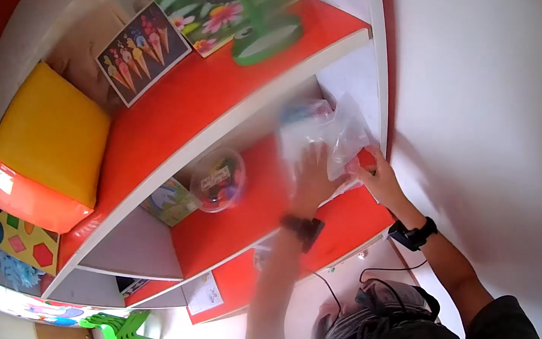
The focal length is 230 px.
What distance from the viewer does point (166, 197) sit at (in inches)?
24.36

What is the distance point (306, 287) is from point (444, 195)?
1418 mm

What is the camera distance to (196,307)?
930 mm

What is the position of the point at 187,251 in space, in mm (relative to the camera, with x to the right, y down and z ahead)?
(-251, 239, 631)

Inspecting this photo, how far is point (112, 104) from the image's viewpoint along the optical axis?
1.238 ft

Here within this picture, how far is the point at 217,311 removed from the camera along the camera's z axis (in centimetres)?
88.4

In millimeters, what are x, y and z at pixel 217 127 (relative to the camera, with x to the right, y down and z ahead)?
(-53, -42, 225)

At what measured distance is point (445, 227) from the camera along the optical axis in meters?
0.382

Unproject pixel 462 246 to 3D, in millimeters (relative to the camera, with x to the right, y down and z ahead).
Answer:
(371, 151, 319)

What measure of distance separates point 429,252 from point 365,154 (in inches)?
9.15

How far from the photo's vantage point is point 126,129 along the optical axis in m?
0.327

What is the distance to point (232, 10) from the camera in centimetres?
25.0

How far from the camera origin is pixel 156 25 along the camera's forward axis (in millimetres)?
293

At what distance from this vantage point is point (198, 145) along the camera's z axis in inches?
9.11
